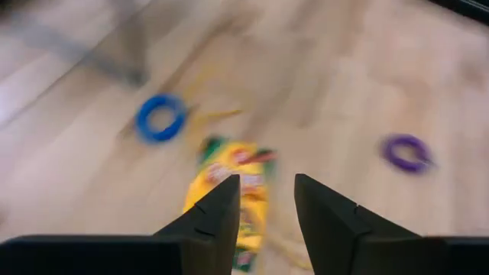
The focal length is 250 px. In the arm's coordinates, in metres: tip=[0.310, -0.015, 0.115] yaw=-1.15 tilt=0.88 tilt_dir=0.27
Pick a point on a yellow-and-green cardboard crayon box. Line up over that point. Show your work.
Yellow-and-green cardboard crayon box: pixel (230, 156)
Where the gripper would land: (232, 232)
Offset right in the picture ≈ -0.005 m
Offset up in the picture ≈ 0.069 m
Picture right, in the arm's axes = (cos(yaw), sin(yaw)) = (cos(-1.15), sin(-1.15)) = (0.408, -0.913)
Picture up, in the arm's axes = (-sin(yaw), cos(yaw)) = (0.913, 0.408)
Move = offset right × picture right + offset up × picture up = -0.005 × (0.408, -0.913) + 0.069 × (0.913, 0.408) = (0.061, 0.033) m
Goal = tip + move = (0.310, -0.015) + (0.061, 0.033) = (0.371, 0.018) m
Distance to move = √(0.061² + 0.033²) = 0.069 m
Already lined up (within 0.02 m)? 0.069 ≥ 0.02, so no
